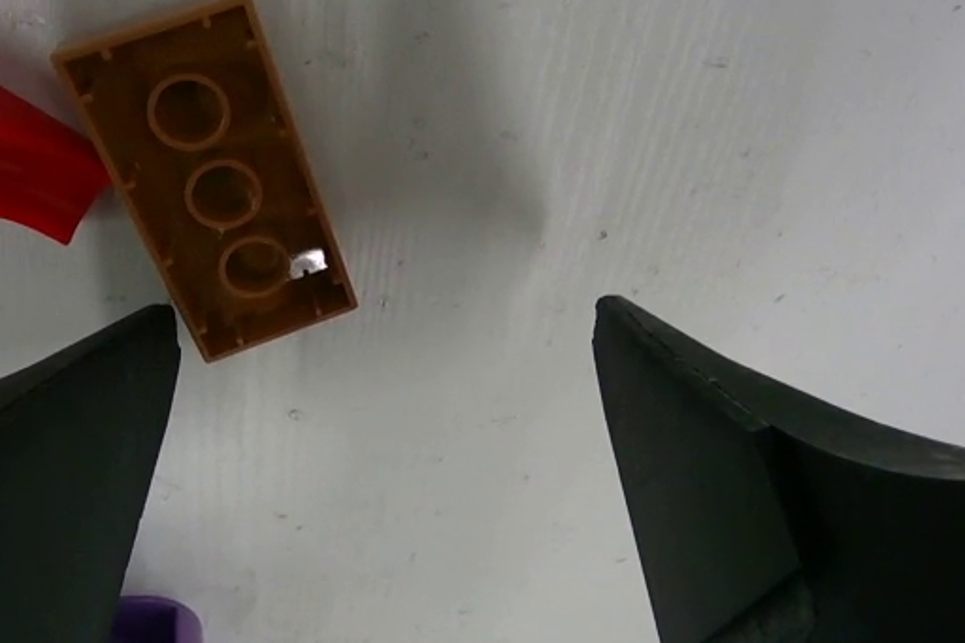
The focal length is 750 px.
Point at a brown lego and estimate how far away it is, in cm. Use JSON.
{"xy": [178, 95], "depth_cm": 12.4}
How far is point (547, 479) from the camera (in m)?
0.208
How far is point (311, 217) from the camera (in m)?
0.140
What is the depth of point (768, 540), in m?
0.077
